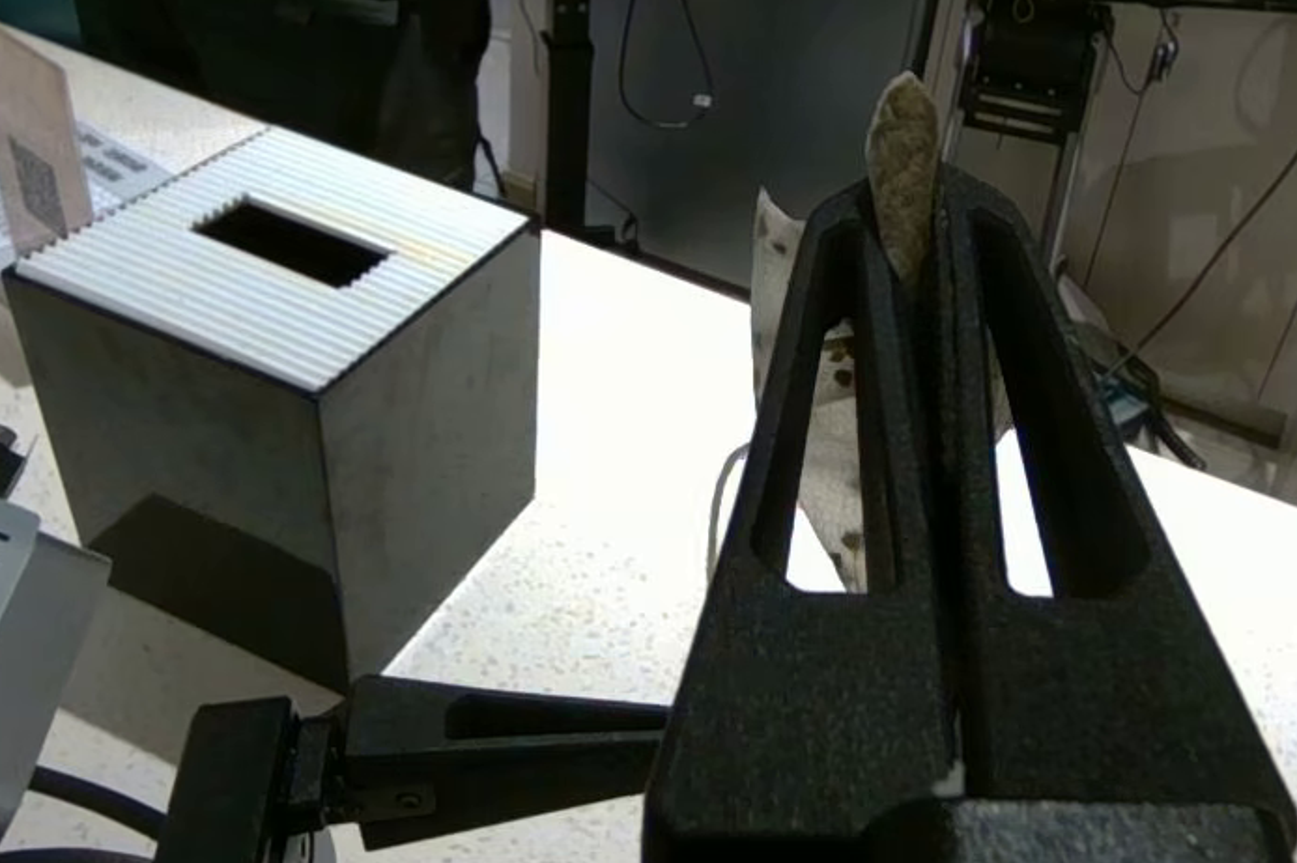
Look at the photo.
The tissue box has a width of 8.6 in.
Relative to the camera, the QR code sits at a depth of 22.4 in.
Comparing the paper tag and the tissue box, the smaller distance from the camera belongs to the paper tag.
